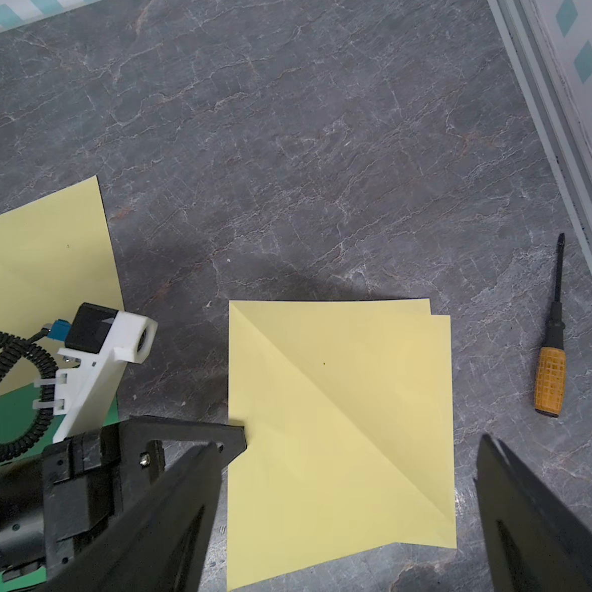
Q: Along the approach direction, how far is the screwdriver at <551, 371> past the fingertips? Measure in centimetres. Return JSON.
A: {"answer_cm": 17.5}
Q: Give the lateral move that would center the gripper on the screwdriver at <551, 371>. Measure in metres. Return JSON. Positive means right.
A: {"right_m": 0.186}
